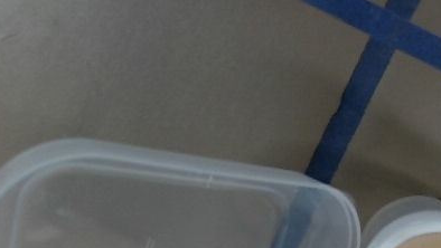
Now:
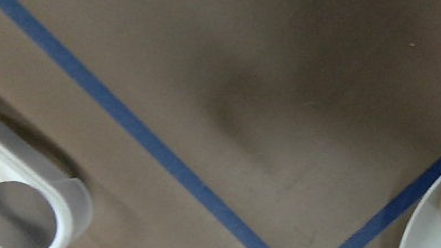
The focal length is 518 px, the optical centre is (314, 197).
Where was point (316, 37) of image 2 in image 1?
out of view
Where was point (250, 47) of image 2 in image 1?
out of view
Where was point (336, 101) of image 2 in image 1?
out of view
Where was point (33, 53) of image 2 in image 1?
out of view
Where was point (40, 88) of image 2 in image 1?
out of view
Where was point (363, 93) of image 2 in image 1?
out of view
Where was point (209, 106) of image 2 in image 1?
out of view
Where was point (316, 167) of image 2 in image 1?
out of view
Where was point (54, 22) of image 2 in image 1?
out of view
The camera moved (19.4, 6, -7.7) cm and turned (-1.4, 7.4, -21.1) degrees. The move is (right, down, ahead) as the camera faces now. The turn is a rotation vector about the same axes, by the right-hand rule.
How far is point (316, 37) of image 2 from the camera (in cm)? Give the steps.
In image 1: out of view, so can't triangulate
Depth by eye ≈ 26.7 cm
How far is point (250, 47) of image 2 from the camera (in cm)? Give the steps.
In image 1: out of view, so can't triangulate
Depth by eye ≈ 26.8 cm
